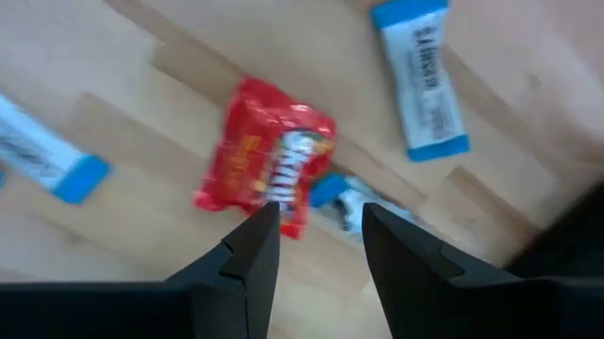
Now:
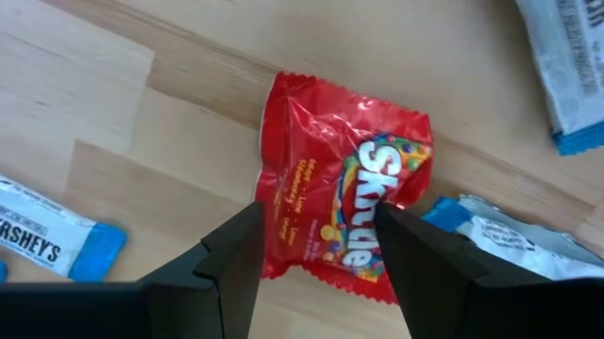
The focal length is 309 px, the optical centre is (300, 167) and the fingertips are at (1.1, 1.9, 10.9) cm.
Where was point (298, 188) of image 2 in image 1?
[245, 154]
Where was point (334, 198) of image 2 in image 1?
[267, 164]
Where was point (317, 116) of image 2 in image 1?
[265, 109]
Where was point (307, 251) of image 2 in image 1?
[244, 197]
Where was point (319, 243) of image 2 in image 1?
[253, 192]
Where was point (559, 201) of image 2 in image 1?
[406, 189]
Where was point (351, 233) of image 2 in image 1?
[275, 189]
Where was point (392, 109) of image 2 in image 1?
[315, 114]
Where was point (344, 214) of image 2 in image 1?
[273, 175]
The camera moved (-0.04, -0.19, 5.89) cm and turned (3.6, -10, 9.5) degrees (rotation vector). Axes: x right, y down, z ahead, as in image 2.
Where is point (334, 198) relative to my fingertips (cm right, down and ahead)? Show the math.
Same point in image 1: (267, 164)
Lens distortion: small
Without the rotation = (267, 164) rotated by (-3.6, 10, -9.5) degrees = (322, 184)
Parallax in y = 184 - 198 = -14 px
Pixels from centre = 184 - 167 = 17 px
Depth = (focal length × move down - pixels from centre × move ahead) / parallax = (309 × (-0.19) - 17 × 5.89) / (-14) = (-58.71 - 100.13) / (-14) = -158.84 / (-14) = 11.3 cm
Right of the camera = (x - centre x) × depth / focal length = (334 - 300) × 11.3 / 309 = 1.2 cm
Down from the camera = (y - centre y) × depth / focal length = (198 - 167) × 11.3 / 309 = 1.1 cm
Offset = (right, down, depth) - fingertips = (1.2, 1.1, 11.3) - (1.1, 1.9, 10.9) = (0.1, -0.8, 0.4) cm
If I closed now, would that point be between the fingertips? maybe
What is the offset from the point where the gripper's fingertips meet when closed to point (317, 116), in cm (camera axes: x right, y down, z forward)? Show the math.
Same point in image 1: (265, 109)
Lens distortion: small, but the shift is too small to rely on once the turn is undone
Depth ≈ 10.5 cm
Right of the camera = (x - centre x) × depth / focal length = (317 - 300) × 10.5 / 309 = 0.6 cm
Down from the camera = (y - centre y) × depth / focal length = (116 - 167) × 10.5 / 309 = -1.7 cm
Offset = (right, down, depth) - fingertips = (0.6, -1.7, 10.5) - (1.1, 1.9, 10.9) = (-0.5, -3.6, -0.4) cm
If I closed now, would that point be between the fingertips? no
